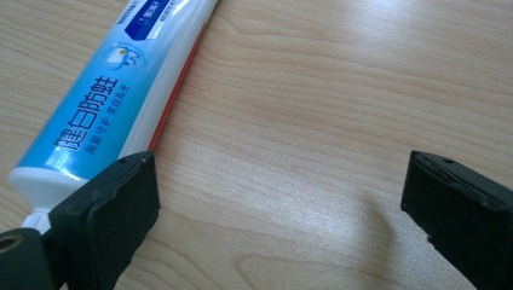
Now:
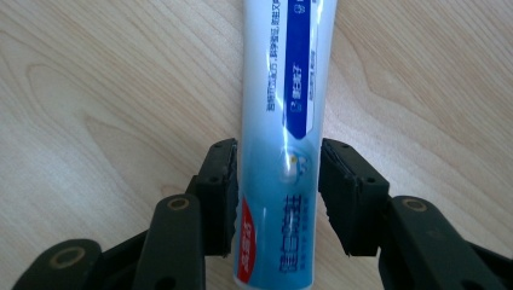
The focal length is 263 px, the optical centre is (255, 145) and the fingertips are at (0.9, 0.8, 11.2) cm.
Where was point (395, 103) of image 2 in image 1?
[267, 35]
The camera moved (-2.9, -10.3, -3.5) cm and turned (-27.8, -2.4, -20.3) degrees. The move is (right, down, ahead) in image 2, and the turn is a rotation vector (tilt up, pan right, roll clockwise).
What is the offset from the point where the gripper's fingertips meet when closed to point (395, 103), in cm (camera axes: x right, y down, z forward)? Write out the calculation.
Same point in image 1: (267, 35)
Lens distortion: small
With the camera's turn undone = (267, 35) rotated by (27.8, 2.4, 20.3) degrees = (369, -150)
Disparity in y = -150 − 103 = -253 px
Pixels from centre = -150 − 145 = -295 px
Depth = (focal length × move down − pixels from centre × move ahead) ÷ disparity = (263 × (-10.3) − (-295) × (-3.5)) ÷ (-253) = (-2708.9 − 1032.5) ÷ (-253) = -3741.4 ÷ (-253) = 14.8 cm
Right of the camera = (x − centre x) × depth ÷ focal length = (395 − 255) × 14.8 ÷ 263 = 7.9 cm
Down from the camera = (y − centre y) × depth ÷ focal length = (103 − 145) × 14.8 ÷ 263 = -2.4 cm
Offset = (right, down, depth) − fingertips = (7.9, -2.4, 14.8) − (0.9, 0.8, 11.2) = (7.0, -3.2, 3.6) cm
Would closing now pinch that exact spot? no
